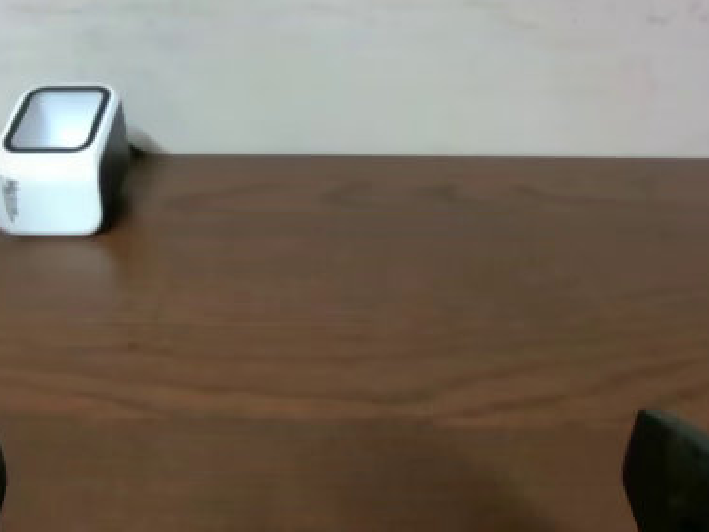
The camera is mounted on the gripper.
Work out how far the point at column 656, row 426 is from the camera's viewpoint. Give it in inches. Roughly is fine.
4 in
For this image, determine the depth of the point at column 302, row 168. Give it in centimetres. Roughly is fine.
57 cm
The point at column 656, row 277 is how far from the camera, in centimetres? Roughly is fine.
44 cm
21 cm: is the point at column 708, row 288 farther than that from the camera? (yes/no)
Yes
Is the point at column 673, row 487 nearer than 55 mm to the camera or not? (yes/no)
No
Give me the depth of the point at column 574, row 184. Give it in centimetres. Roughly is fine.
56 cm
